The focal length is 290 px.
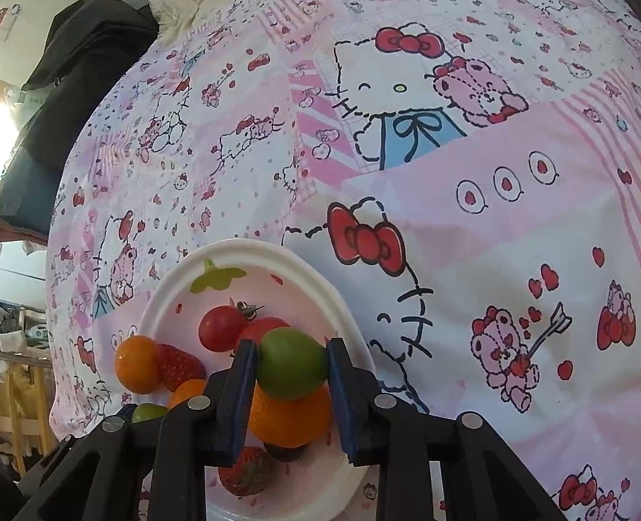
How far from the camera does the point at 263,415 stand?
125 millimetres

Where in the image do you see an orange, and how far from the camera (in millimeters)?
(291, 420), 122 millimeters

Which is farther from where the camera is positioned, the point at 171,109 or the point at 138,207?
the point at 171,109

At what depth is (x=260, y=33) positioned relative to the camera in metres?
0.262

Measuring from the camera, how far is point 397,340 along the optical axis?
134 millimetres

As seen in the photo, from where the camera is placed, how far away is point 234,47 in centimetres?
28.0

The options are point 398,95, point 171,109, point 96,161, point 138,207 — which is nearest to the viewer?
point 398,95

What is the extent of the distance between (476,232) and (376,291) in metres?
0.057

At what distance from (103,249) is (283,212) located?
26.7 cm

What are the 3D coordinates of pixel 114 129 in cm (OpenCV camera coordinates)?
(-33.6, -22.7, 36.1)

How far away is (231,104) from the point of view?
24.8cm

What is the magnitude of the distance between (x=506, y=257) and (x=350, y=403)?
9.3cm

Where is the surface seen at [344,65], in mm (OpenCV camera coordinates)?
(22, -148, 187)

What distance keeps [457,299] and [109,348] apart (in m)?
0.311

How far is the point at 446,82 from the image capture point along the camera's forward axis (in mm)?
143

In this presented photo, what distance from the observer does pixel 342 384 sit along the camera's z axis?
9.1 cm

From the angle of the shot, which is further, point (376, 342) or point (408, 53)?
point (408, 53)

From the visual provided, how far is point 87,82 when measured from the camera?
20.02 inches
